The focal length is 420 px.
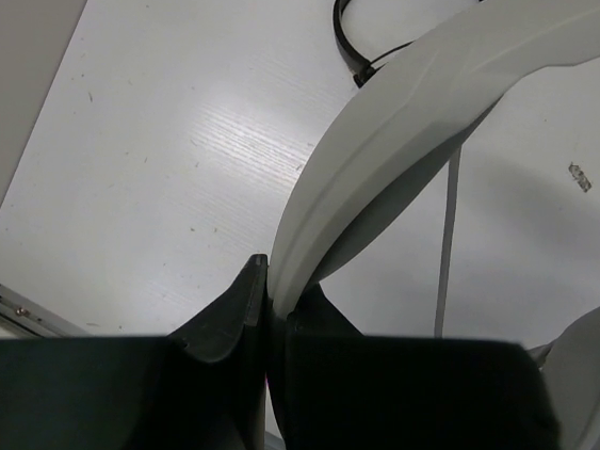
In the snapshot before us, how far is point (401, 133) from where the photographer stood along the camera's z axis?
3.06 inches

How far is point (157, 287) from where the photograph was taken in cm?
45.8

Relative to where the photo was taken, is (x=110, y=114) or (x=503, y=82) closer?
(x=503, y=82)

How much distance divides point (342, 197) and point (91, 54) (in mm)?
469

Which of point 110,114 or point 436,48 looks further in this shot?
point 110,114

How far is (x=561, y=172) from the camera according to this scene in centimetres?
40.8

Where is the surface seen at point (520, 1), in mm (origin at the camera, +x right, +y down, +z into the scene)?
(40, -40, 74)

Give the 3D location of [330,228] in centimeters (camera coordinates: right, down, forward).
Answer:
(0.6, 0.1, 8.6)

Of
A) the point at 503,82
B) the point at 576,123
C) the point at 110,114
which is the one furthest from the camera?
the point at 110,114

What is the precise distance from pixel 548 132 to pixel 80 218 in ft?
1.63

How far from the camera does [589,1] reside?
0.225 ft

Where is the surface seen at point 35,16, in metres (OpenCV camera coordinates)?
(-0.258, -0.204, 0.402)

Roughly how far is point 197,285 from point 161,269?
44 mm

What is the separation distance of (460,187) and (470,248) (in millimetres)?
63

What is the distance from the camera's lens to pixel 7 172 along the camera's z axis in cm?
45.9

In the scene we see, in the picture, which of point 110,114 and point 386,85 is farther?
point 110,114

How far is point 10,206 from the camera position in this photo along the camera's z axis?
1.537 feet

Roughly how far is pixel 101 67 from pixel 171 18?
0.303ft

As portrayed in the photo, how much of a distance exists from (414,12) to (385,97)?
1.280ft

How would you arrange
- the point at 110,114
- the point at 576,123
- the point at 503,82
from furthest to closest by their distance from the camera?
the point at 110,114, the point at 576,123, the point at 503,82

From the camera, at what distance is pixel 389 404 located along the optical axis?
0.03 m

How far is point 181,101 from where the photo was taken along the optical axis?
0.44 m

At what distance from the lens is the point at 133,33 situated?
0.44 meters
